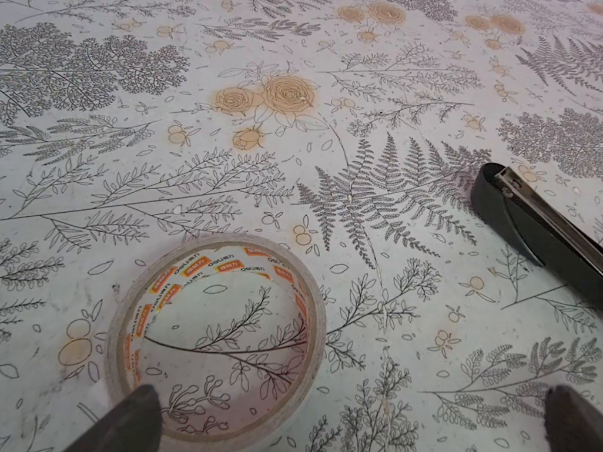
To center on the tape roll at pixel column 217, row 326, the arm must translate left.
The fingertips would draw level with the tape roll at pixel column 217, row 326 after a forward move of 8.4 centimetres.
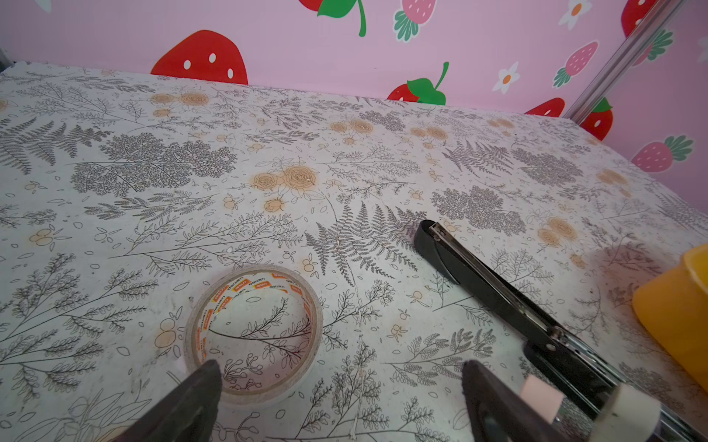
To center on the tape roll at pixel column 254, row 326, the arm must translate left.
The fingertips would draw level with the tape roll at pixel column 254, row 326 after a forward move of 8.2 centimetres.
